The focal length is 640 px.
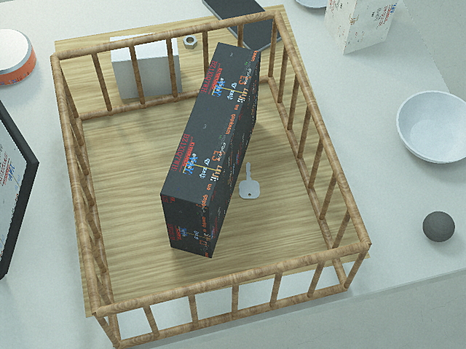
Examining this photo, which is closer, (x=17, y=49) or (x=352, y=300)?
(x=352, y=300)

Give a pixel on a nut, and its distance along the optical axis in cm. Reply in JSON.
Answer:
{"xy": [190, 45], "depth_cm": 97.1}

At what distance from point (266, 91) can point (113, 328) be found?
405 millimetres

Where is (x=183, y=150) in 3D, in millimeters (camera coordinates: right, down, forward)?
(-56, -26, 713)

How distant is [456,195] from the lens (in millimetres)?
864

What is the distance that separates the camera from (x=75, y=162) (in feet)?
2.34

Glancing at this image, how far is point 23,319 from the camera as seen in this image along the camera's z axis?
778 mm

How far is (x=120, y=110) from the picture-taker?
912mm

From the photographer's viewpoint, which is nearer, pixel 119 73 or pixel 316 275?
pixel 316 275

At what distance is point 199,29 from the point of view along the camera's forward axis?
0.81 metres

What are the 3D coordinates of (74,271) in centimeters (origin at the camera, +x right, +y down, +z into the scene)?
(-20.1, 12.3, 80.8)

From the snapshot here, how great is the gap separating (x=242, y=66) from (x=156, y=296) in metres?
0.30

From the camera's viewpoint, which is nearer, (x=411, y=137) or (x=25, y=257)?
(x=25, y=257)

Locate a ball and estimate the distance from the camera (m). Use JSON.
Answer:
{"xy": [438, 226], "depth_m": 0.801}

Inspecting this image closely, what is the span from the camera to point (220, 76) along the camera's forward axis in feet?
2.50

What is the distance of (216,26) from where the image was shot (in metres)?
0.81

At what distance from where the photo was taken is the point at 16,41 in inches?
36.96

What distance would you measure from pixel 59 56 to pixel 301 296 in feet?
1.38

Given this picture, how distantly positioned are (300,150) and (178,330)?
28.4cm
